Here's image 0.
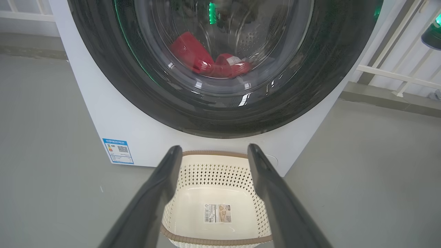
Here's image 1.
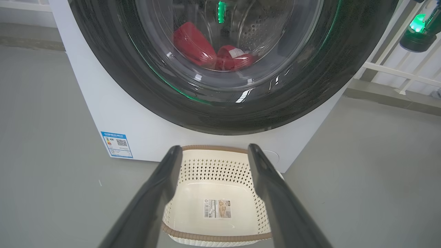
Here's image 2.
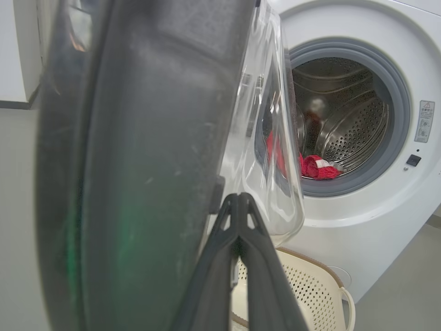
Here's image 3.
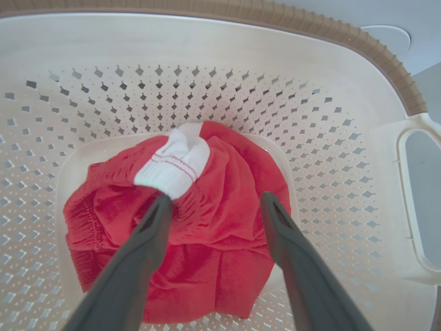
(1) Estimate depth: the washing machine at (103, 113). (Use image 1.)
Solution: 15.7 inches
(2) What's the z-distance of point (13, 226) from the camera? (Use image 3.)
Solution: 5.2 inches
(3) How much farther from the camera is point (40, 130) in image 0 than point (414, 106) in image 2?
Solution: 7.0 inches
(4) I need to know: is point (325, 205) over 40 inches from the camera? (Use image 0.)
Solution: No
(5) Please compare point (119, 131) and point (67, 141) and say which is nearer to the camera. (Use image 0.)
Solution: Point (119, 131)
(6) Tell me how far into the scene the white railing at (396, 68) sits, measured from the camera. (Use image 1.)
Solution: 42.9 inches
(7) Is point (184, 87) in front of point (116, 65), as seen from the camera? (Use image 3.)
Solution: No
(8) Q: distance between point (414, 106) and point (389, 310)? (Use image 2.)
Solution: 25.2 inches
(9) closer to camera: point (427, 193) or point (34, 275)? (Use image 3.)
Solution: Point (34, 275)
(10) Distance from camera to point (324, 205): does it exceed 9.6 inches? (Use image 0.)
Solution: Yes
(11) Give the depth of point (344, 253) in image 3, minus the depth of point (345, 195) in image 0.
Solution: -16.5 inches
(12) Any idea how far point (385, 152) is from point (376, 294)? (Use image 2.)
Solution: 20.8 inches
